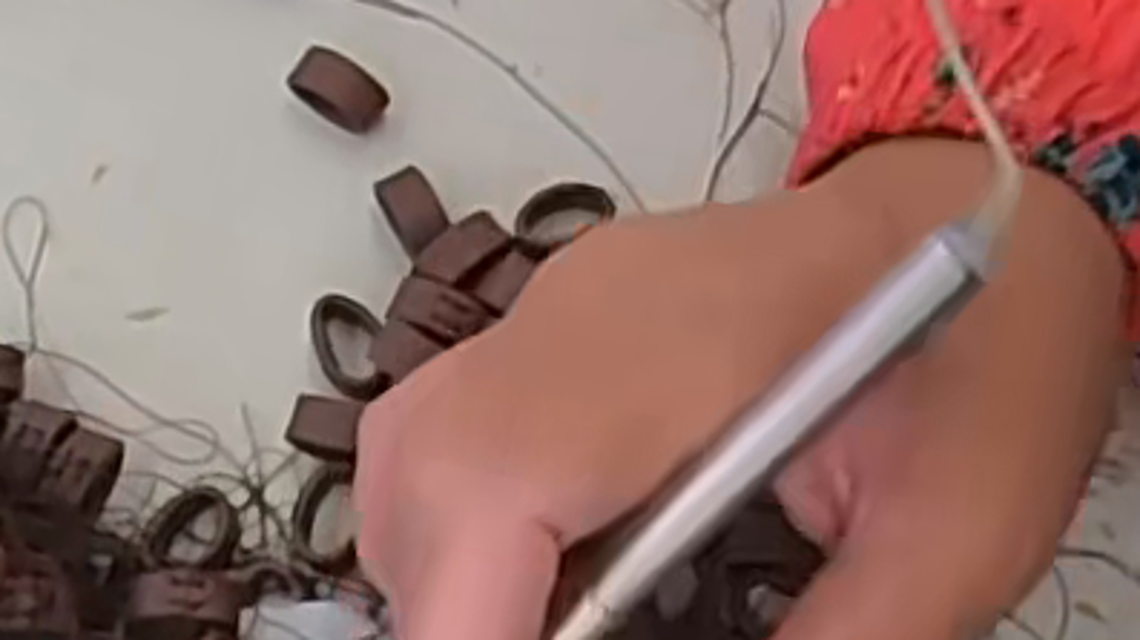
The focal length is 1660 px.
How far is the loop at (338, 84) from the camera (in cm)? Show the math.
Opposite edges: (297, 60), (382, 119)
Actual span ≈ 2.2 cm
Span in pixels = √((382 − 297)² + (119 − 60)²) = 103 px
Distance from the camera = focal length × actual span / span in pixels = 1660 × 2.2 / 103 = 35.5 cm
